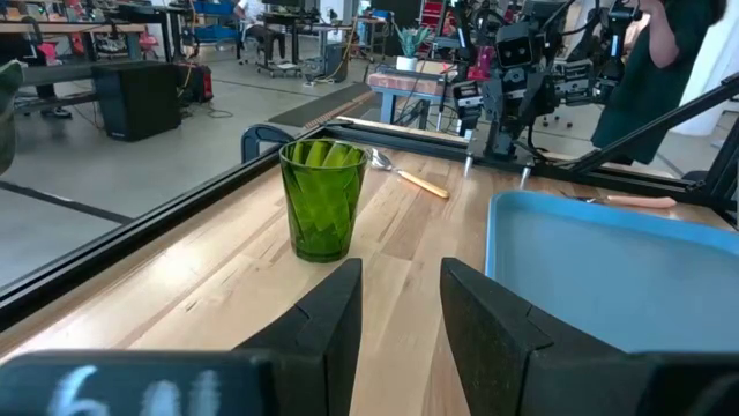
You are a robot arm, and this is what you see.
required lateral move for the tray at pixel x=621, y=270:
right
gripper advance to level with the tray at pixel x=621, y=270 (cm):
29.5
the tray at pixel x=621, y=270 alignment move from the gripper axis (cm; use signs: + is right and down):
(28.6, 16.2)
